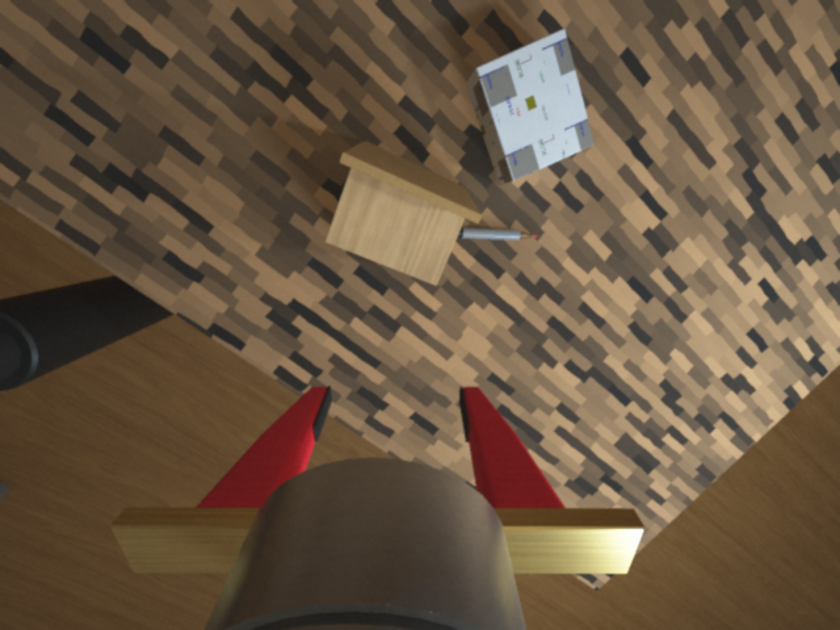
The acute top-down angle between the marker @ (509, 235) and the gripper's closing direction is 3°.
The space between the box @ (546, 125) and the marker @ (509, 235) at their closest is 47 millimeters.
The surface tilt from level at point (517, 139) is 0°.
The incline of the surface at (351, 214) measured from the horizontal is 0°.
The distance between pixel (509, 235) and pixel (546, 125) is 109 millimeters.
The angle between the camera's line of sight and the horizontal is 74°.
